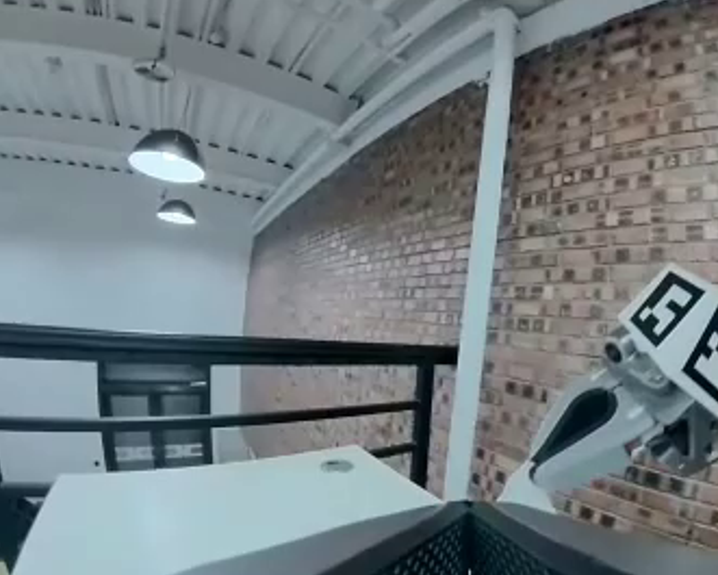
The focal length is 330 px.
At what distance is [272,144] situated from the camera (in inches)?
155.15

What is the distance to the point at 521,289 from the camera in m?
1.105

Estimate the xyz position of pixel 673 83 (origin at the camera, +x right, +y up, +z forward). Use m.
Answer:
(0.927, 0.737, 0.683)

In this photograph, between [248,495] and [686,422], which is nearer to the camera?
[686,422]

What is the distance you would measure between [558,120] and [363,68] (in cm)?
190.6

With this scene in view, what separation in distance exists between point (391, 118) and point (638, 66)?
1.653 metres

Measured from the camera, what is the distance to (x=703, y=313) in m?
0.124

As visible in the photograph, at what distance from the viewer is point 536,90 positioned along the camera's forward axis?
1.194 m

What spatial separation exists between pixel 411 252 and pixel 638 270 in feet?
3.858

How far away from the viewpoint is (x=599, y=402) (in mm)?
202

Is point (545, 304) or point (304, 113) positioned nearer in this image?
point (545, 304)

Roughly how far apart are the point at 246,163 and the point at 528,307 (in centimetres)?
417.8

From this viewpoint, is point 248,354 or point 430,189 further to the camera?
point 430,189

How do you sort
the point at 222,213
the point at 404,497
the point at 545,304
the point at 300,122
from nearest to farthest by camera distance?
the point at 404,497
the point at 545,304
the point at 300,122
the point at 222,213

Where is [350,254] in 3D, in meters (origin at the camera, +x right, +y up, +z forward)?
(-0.064, 0.233, 2.437)

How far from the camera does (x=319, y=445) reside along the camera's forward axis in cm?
252.9

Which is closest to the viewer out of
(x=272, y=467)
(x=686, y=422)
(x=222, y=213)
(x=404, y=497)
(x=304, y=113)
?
(x=686, y=422)

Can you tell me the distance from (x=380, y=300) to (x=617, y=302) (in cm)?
136.3

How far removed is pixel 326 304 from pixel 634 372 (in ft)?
8.399

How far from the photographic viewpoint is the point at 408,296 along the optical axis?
1742mm

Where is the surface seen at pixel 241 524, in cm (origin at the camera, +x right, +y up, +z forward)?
(-18.9, -32.2, 40.9)

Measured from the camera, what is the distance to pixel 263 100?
2.578 m

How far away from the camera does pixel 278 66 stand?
2.596 metres
